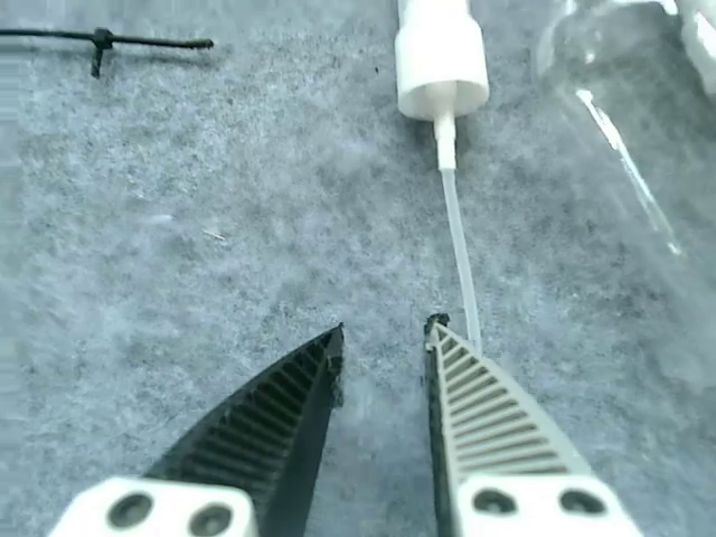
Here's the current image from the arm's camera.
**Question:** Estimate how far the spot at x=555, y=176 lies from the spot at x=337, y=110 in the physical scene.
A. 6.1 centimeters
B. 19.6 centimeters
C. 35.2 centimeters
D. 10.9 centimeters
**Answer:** A.

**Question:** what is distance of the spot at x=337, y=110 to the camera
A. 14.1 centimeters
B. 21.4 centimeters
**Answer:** A.

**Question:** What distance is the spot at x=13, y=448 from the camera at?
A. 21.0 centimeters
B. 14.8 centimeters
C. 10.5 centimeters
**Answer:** B.

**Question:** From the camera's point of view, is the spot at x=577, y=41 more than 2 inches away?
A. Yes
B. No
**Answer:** A.

